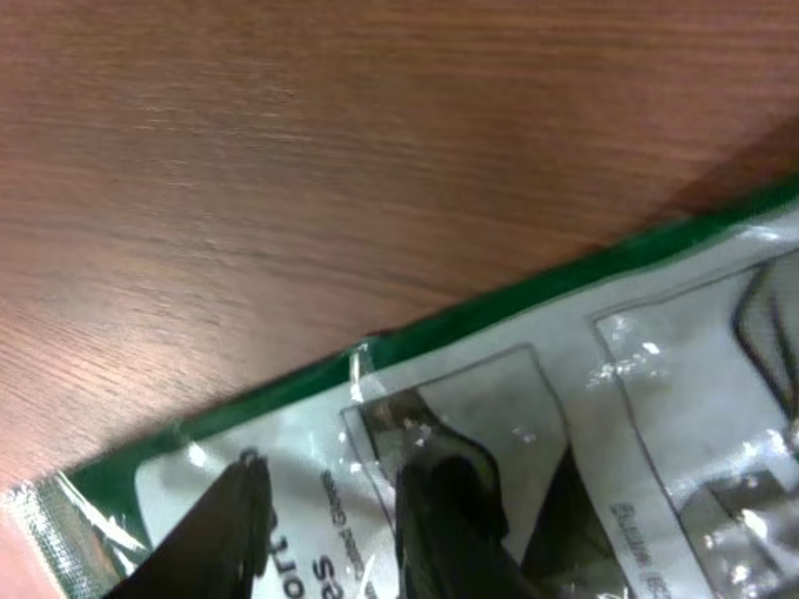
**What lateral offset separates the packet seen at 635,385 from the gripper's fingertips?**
Right by 2 inches.

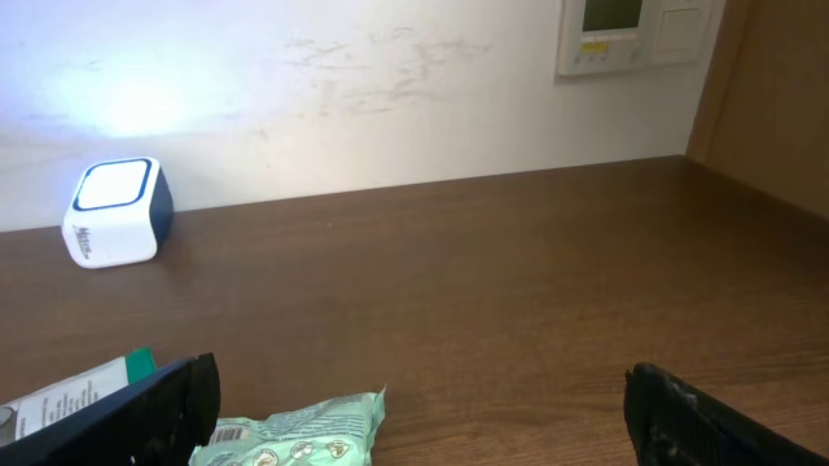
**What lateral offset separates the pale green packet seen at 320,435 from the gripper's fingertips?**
Left by 2 inches.

